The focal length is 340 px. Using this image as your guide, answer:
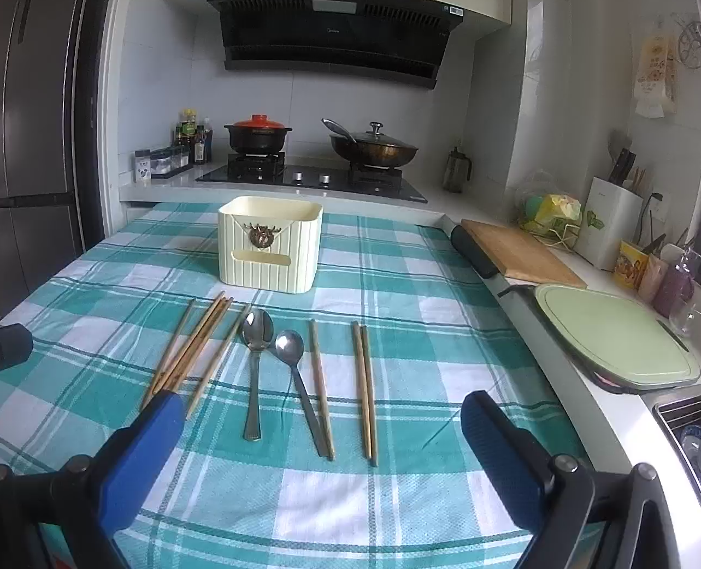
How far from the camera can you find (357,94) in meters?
1.29

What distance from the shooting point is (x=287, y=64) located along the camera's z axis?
1.14m

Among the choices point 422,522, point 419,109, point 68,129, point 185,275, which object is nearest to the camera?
point 422,522

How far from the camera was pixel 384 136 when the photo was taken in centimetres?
112.9

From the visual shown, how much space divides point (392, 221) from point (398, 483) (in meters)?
0.79

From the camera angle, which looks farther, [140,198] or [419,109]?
[419,109]

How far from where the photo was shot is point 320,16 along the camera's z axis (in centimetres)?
96.5

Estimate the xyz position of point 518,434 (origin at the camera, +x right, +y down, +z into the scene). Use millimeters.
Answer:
(49, 42, 81)

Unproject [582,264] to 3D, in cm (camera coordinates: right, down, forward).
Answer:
(65.3, -6.0, 77.9)

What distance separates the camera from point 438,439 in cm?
32.1

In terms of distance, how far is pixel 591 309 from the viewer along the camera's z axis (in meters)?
0.49

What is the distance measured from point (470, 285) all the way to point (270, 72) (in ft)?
4.04

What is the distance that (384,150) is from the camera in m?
1.04

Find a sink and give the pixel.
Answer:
(680, 414)

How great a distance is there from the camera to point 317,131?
53.74 inches

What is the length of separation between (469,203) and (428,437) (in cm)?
103.6

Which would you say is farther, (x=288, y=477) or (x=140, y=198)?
(x=140, y=198)

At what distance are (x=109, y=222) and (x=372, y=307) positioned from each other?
2.935 ft

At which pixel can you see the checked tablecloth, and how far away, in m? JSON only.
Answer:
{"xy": [435, 307], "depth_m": 0.567}

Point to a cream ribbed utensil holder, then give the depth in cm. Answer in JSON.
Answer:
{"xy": [270, 244], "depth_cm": 50.5}
